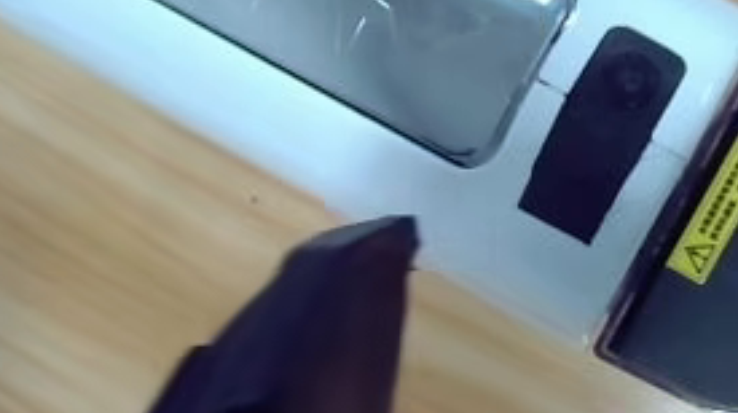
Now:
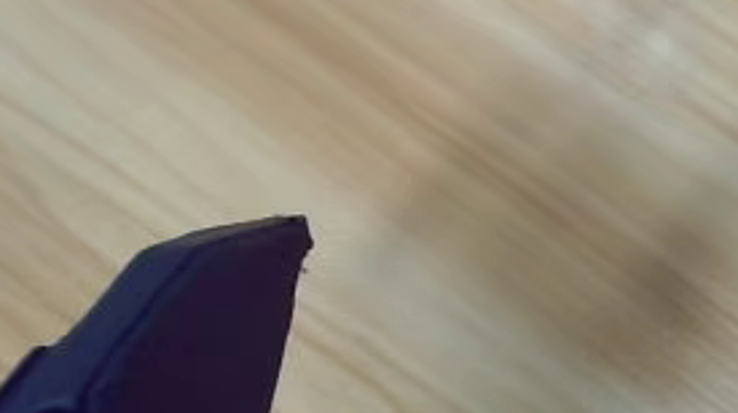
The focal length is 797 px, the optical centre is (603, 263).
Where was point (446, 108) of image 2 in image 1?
out of view
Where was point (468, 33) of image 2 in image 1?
out of view
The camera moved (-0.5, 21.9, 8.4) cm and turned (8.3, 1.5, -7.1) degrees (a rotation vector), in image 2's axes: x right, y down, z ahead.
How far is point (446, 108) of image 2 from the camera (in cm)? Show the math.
Match in image 1: out of view, so can't triangulate
Depth by eye ≈ 29.2 cm
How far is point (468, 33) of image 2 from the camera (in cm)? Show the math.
Match in image 1: out of view, so can't triangulate
Depth by eye ≈ 29.7 cm
